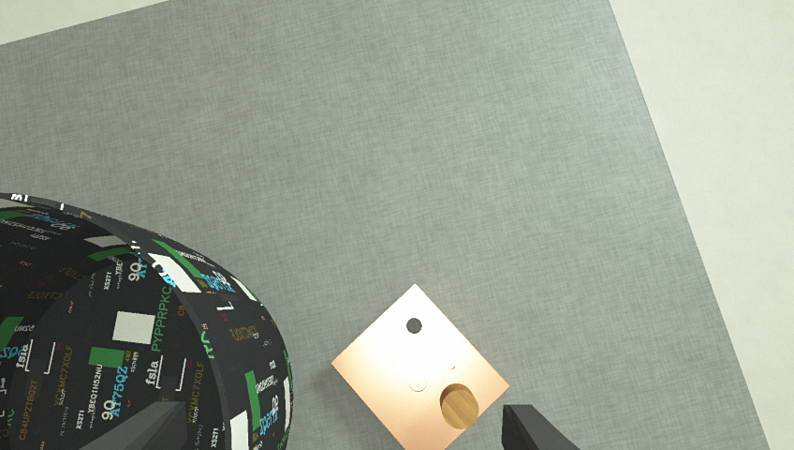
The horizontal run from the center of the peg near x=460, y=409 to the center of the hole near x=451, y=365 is 2.3 centimeters.
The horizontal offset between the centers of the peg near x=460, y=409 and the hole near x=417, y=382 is 2.8 centimeters.
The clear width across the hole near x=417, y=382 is 1.2 centimeters.
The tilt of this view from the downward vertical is 9°.
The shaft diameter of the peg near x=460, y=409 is 2.3 centimeters.
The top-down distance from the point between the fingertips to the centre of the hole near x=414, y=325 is 2.1 centimeters.
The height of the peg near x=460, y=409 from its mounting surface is 2.6 centimeters.
